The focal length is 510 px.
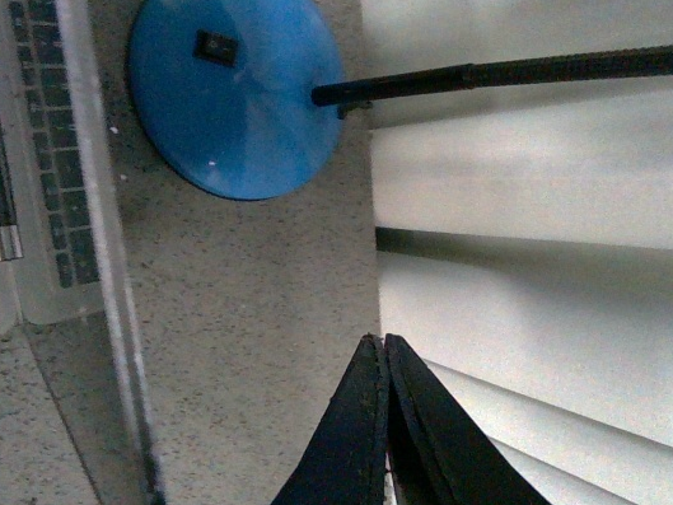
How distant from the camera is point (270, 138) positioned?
295mm

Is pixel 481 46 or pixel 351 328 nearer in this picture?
pixel 481 46

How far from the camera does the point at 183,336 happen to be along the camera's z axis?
0.966ft

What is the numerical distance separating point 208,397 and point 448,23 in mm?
279

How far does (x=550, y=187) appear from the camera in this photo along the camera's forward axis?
265mm

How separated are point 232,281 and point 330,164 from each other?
0.108 meters

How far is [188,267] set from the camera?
0.293m

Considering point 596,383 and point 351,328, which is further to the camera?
point 351,328

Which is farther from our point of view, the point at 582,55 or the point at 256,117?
the point at 256,117

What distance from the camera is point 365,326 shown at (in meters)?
0.391

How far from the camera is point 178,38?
25.6 cm

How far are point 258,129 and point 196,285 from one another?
0.098 meters

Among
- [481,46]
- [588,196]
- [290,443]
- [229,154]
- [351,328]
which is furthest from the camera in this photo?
[351,328]

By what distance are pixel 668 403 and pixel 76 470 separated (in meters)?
0.291

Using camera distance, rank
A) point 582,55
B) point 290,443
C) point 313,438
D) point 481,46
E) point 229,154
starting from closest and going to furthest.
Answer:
point 313,438 → point 582,55 → point 229,154 → point 481,46 → point 290,443

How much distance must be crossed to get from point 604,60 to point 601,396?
0.541 feet

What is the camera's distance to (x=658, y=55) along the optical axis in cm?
17.0

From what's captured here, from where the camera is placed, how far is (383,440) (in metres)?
0.071

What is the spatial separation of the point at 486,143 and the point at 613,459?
0.599 ft

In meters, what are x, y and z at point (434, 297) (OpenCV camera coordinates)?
(0.069, 0.031, 0.359)

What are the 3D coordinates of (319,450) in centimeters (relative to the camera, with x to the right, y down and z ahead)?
(-0.2, 2.6, 6.8)

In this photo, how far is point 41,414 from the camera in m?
0.249

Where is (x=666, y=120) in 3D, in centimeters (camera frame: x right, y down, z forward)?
(14.8, -6.0, 22.6)
